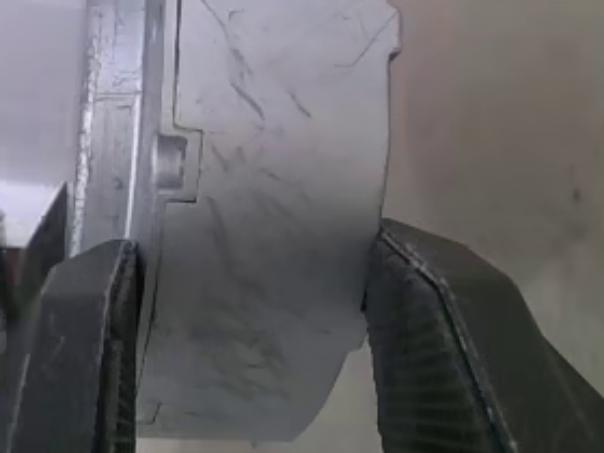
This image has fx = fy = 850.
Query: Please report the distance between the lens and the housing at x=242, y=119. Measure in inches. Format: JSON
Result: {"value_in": 3.6}
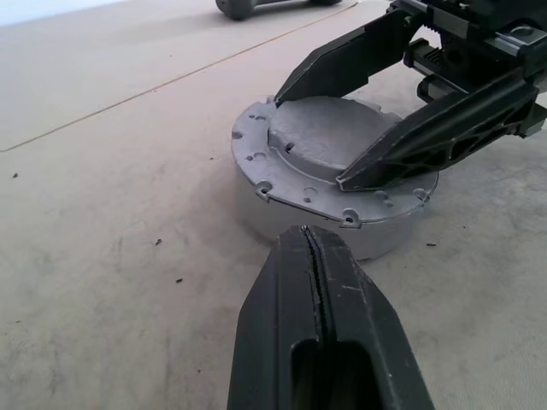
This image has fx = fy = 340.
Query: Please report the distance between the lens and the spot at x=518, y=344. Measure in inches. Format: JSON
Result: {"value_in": 4.8}
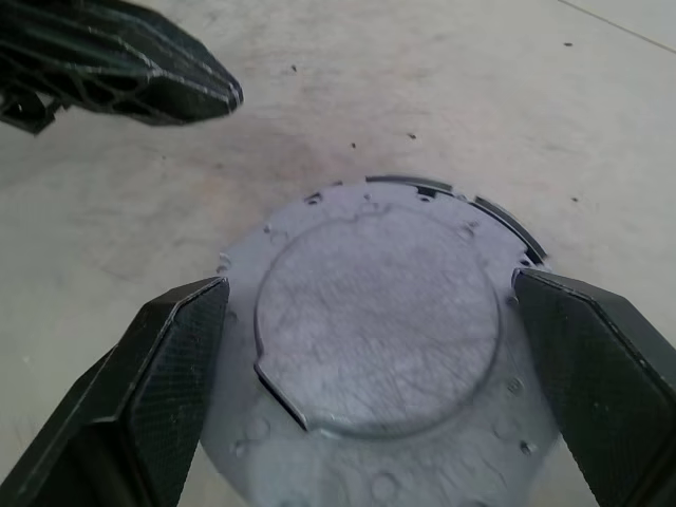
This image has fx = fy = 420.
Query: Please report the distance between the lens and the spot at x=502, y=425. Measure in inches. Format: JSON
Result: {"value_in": 3.2}
